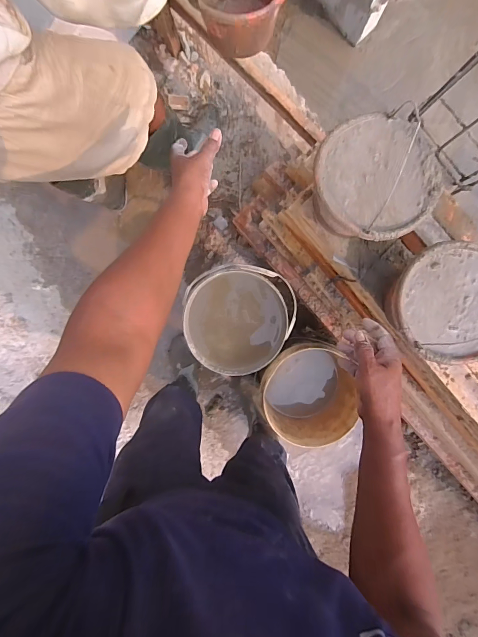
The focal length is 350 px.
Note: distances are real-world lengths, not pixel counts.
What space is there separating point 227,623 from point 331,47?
6.385 ft

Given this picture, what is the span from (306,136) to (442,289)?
2.422ft

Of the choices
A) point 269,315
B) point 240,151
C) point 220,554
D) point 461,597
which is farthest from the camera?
point 461,597

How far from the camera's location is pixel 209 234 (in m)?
1.389

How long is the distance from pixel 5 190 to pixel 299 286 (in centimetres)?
123.9

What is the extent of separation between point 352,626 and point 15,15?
0.816 metres

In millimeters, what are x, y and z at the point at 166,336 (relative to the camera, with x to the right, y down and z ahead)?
(-282, 69, 1348)

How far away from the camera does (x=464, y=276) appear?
27.49 inches

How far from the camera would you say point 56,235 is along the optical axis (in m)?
1.405

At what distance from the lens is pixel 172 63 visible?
1.339 metres

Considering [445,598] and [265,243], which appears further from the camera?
[445,598]

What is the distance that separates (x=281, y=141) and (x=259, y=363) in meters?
0.890

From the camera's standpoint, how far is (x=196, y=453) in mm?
856

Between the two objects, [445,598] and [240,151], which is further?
[445,598]

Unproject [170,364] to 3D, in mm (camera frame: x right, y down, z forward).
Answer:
(-270, 184, 1380)

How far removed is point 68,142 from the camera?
67.4 centimetres

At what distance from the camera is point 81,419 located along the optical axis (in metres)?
0.244

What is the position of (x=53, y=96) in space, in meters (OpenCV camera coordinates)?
(-0.308, -0.370, 0.579)

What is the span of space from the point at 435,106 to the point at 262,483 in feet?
5.543

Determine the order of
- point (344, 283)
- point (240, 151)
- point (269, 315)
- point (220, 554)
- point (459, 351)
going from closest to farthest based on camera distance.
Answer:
point (220, 554) < point (459, 351) < point (344, 283) < point (269, 315) < point (240, 151)

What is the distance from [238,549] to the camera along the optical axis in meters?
0.308

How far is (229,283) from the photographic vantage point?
1353 mm

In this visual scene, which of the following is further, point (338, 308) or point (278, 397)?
point (278, 397)
